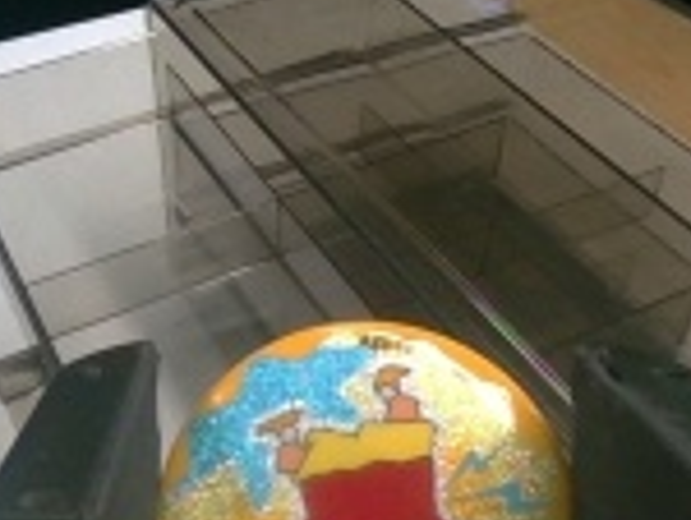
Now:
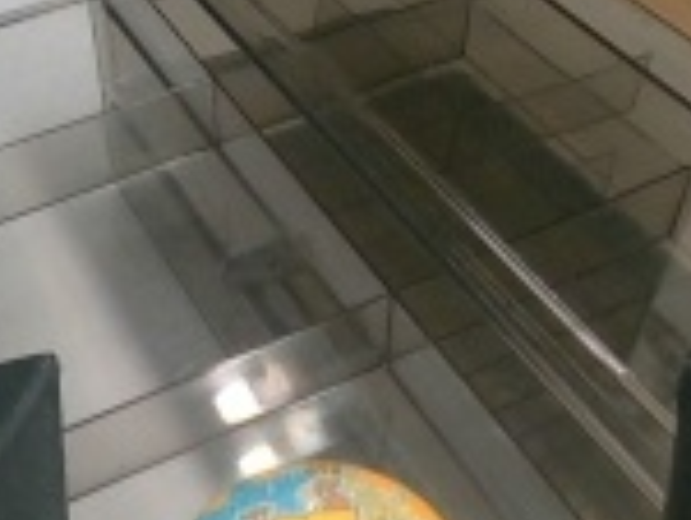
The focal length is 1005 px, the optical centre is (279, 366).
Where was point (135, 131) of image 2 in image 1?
[206, 243]
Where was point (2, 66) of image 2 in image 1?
[79, 177]
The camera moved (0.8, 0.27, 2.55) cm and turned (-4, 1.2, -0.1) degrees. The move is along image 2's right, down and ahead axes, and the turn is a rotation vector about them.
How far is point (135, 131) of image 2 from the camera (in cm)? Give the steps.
Match in image 1: (206, 243)
Lens distortion: small
Without the rotation = (206, 243) rotated by (4, -1.2, 0.1) degrees = (184, 171)
Parallax in x = 184 − 135 = 49 px
Pixels from centre = 184 − 279 = -95 px
Depth = (focal length × move right − pixels from centre × move ahead) / parallax = (1005 × 0.8 − (-95) × 2.55) / 49 = (804 − (-242.25)) / 49 = 1046.25 / 49 = 21.4 cm
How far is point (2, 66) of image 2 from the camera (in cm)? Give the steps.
Match in image 1: (79, 177)
Lens distortion: small
Without the rotation = (79, 177) rotated by (4, -1.2, 0.1) degrees = (54, 102)
Parallax in x = 54 − 2 = 52 px
Pixels from centre = 54 − 279 = -225 px
Depth = (focal length × move right − pixels from centre × move ahead) / parallax = (1005 × 0.8 − (-225) × 2.55) / 52 = (804 − (-573.75)) / 52 = 1377.75 / 52 = 26.5 cm
